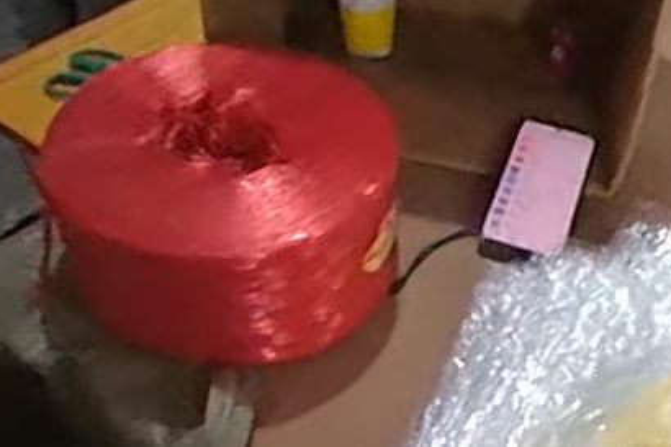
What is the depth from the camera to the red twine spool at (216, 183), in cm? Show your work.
Edge pixels: (35, 174), (395, 174)
Actual size parallel to the image plane: about 29.7 cm
Size in the image = 395 - 35 = 360 px
Focal length: about 940 px
Depth = focal length * actual size / size in the image = 940 * 29.7 / 360 = 77.5 cm
